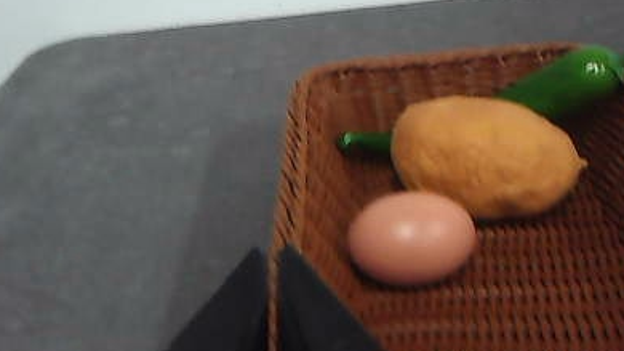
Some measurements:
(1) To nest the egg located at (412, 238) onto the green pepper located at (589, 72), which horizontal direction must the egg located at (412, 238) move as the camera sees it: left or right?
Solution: right
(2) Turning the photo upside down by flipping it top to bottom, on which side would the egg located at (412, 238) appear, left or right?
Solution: right
